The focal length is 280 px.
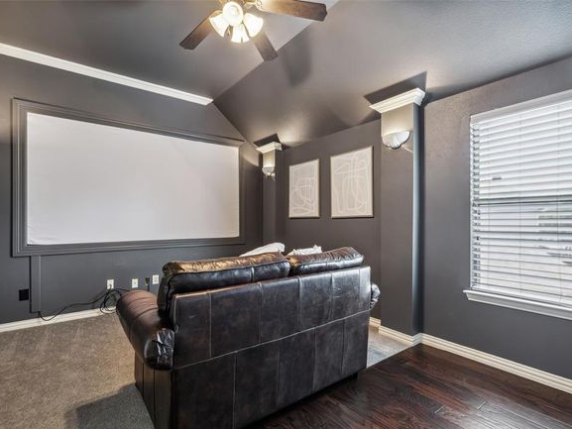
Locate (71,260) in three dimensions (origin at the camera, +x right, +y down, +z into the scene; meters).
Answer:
(-2.49, 0.53, 3.28)

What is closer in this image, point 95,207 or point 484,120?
point 484,120

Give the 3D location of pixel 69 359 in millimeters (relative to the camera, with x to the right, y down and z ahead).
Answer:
(-1802, 1205, 2357)

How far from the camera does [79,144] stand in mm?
3334

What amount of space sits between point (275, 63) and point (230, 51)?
0.51 metres

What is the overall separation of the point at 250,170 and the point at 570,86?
3838mm

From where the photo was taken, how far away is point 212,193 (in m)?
4.40

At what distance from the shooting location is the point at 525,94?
7.19ft

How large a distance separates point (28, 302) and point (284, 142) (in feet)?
12.1

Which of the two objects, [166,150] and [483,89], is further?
[166,150]

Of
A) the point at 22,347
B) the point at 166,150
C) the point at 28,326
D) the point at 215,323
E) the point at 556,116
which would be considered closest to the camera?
the point at 215,323

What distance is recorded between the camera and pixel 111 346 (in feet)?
8.53

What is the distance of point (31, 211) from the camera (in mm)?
3039

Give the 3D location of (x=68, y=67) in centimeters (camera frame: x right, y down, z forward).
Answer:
(-252, -170, 328)

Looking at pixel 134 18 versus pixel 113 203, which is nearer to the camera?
pixel 134 18

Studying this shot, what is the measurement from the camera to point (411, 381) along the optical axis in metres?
2.09

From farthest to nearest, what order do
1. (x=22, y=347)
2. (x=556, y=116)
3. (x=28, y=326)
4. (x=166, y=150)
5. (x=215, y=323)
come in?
(x=166, y=150) → (x=28, y=326) → (x=22, y=347) → (x=556, y=116) → (x=215, y=323)

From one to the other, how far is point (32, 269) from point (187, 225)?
1766mm

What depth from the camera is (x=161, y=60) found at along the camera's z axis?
3258 millimetres

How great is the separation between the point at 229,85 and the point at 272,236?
7.55ft

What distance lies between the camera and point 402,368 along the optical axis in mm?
2283

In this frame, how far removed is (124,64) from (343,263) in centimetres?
337

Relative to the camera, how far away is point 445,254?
264 centimetres
